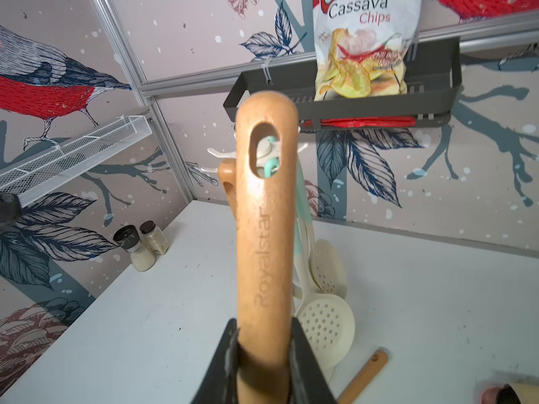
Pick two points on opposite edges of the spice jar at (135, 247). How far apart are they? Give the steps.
Physical size ≈ 13.9 cm
Opposite edges: (120, 228), (150, 267)
Size in the image = √((150 − 120)² + (267 − 228)²) = 49 px
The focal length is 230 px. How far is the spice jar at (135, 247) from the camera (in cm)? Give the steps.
Depth = focal length × physical size ÷ size in the image = 230 × 13.9 ÷ 49 = 65.2 cm
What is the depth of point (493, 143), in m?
0.463
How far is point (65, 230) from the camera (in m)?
0.624
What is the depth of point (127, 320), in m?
0.579
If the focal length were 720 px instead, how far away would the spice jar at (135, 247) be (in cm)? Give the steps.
Depth = focal length × physical size ÷ size in the image = 720 × 13.9 ÷ 49 = 204.2 cm
